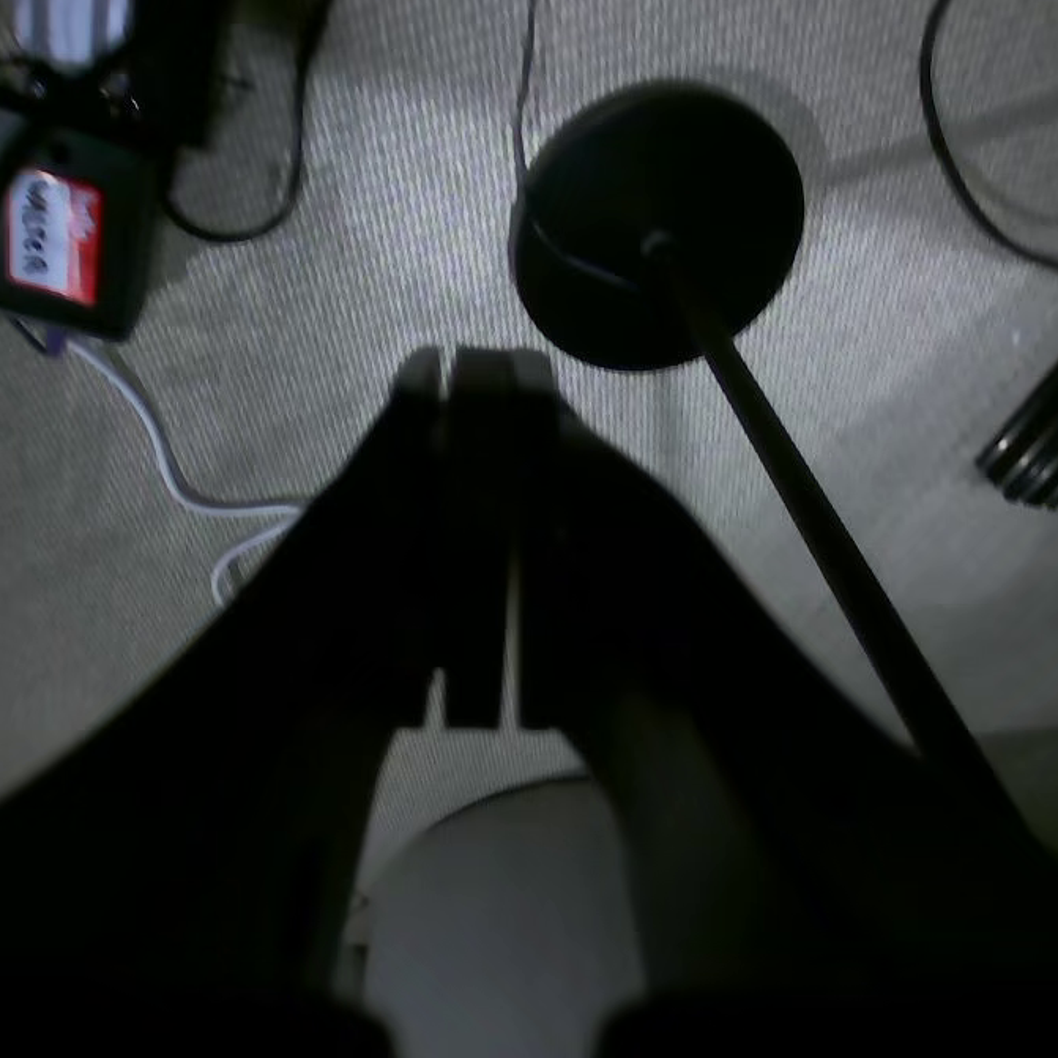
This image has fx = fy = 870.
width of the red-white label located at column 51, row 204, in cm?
5.2 centimetres
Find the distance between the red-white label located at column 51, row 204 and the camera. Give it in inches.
20.4 inches
